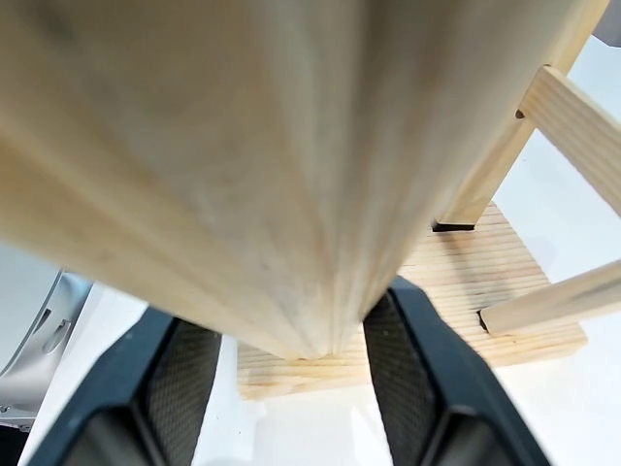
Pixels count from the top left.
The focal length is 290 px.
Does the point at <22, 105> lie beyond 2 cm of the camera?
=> Yes.
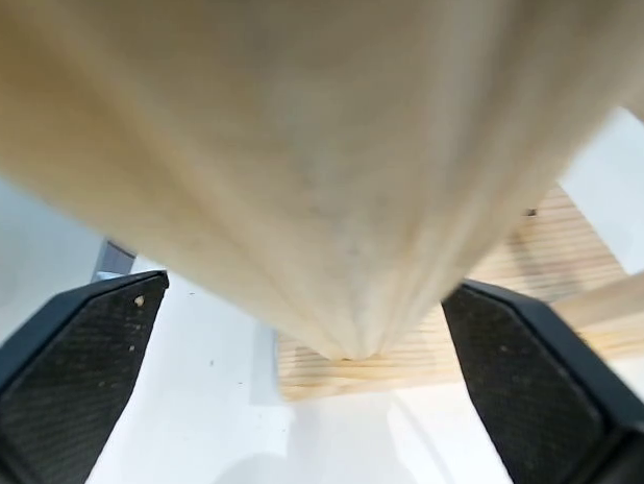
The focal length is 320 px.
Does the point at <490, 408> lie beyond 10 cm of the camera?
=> No.
